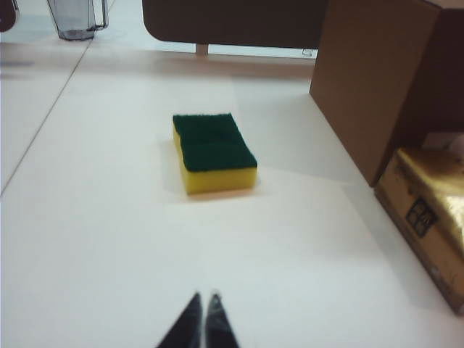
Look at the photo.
The box at [387, 88] lies ahead of the gripper tips, along the gripper axis, by 25.3 centimeters.
The sponge lies ahead of the gripper tips, along the gripper axis, by 21.2 centimeters.
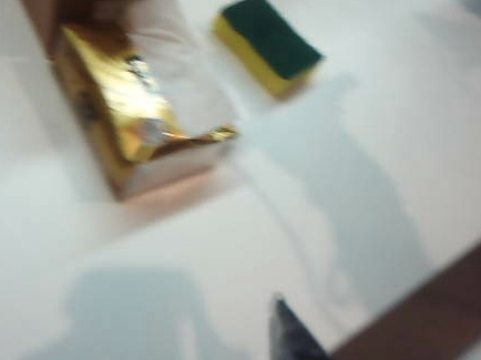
The tissue pack at [145, 150] lies ahead of the gripper tips, along the gripper axis, by 23.9 centimeters.
